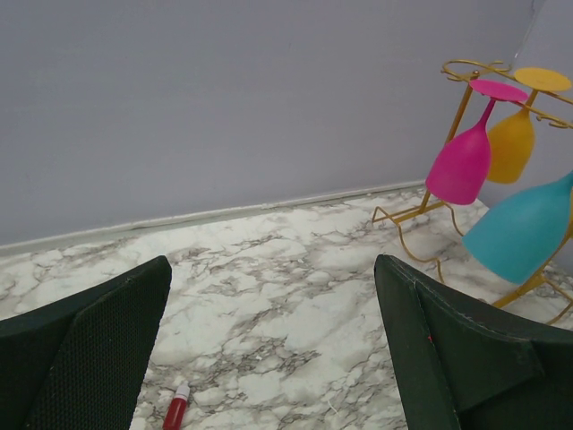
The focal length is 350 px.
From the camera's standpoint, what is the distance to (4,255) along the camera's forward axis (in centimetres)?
59.7

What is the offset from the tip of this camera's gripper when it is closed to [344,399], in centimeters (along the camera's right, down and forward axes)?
(8.0, 22.4, 32.0)

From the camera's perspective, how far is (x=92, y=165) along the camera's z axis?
59.1 cm

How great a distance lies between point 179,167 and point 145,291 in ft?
1.859

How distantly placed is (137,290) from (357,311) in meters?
0.510

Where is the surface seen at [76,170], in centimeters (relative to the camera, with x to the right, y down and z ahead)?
(-35.9, -8.3, 58.6)

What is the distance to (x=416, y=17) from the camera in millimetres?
628

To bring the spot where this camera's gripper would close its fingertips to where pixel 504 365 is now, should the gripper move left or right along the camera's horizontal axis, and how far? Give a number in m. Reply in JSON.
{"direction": "right", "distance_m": 0.046}

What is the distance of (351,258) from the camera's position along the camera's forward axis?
26.50 inches

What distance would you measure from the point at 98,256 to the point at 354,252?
0.467 metres

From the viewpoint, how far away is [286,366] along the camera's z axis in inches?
19.59

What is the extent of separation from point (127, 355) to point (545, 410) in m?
0.106

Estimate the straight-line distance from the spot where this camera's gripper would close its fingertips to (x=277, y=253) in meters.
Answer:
0.517

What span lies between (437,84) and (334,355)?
23.32 inches

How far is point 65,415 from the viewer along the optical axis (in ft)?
0.257

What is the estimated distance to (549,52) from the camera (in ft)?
2.329

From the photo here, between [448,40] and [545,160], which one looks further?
[545,160]

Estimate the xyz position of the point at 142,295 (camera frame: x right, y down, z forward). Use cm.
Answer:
(-5.0, 2.6, 11.9)

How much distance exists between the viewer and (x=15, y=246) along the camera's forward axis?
611 millimetres

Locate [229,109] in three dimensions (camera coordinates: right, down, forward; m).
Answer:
(-0.106, -0.193, 0.615)

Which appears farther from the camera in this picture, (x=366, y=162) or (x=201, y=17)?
(x=366, y=162)

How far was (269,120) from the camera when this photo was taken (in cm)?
65.7

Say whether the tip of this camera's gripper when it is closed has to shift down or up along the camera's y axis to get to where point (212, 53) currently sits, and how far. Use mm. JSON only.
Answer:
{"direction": "up", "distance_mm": 279}

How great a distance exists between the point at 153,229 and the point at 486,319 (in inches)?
26.71

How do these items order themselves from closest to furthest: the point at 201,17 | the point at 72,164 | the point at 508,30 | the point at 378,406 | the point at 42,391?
1. the point at 42,391
2. the point at 378,406
3. the point at 201,17
4. the point at 72,164
5. the point at 508,30

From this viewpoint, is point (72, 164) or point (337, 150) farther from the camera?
point (337, 150)

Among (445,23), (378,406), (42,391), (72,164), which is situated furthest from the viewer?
(445,23)
